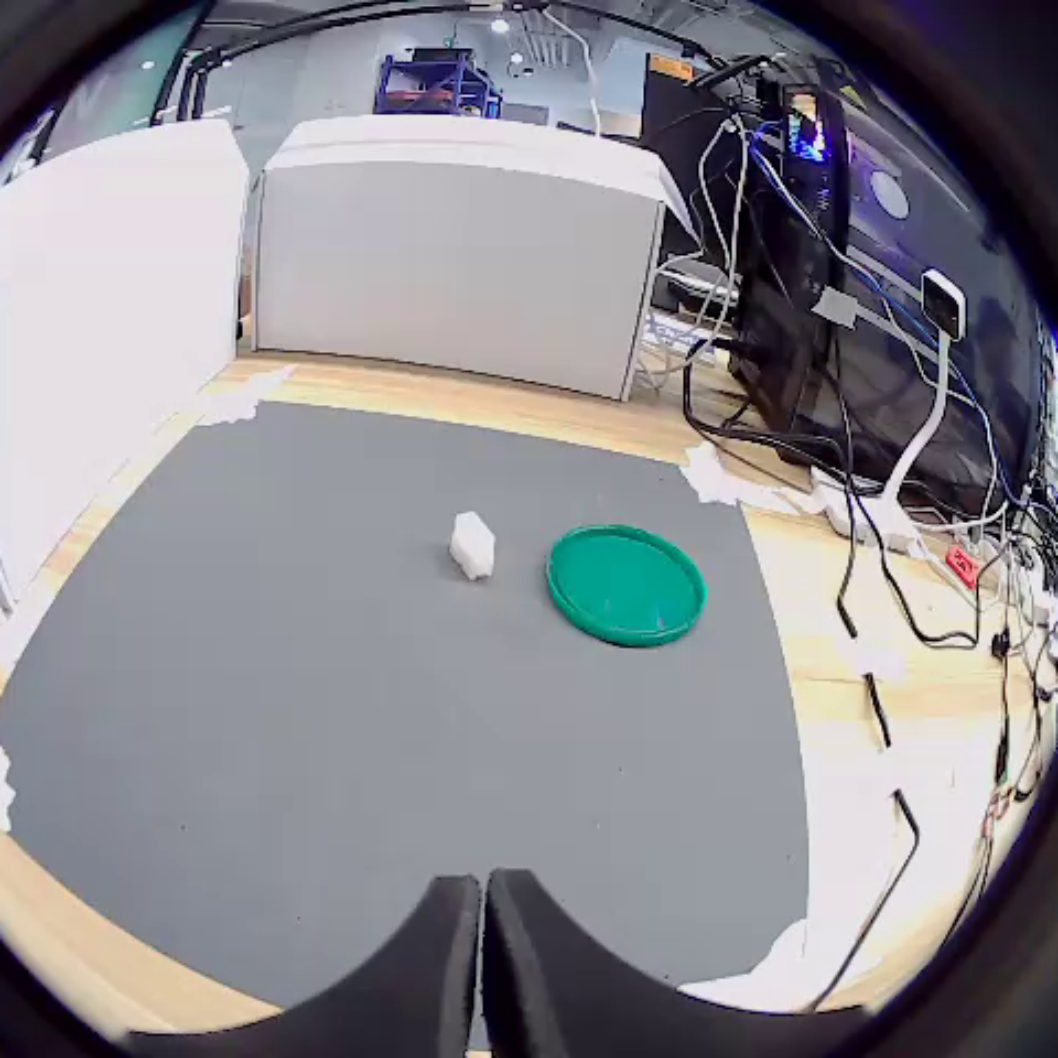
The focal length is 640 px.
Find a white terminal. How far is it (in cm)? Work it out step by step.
Pixel: (470, 545)
Opposite edges: (472, 512), (472, 580)
Apparent size = 580 - 512 = 68 px
True size ~ 3.4 cm
Distance = focal length * true size / apparent size = 640 * 3.4 / 68 = 32.0 cm
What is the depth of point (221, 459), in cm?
37.7
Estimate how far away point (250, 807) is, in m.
0.199
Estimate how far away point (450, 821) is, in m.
0.208
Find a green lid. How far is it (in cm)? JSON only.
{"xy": [624, 583], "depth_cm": 31.8}
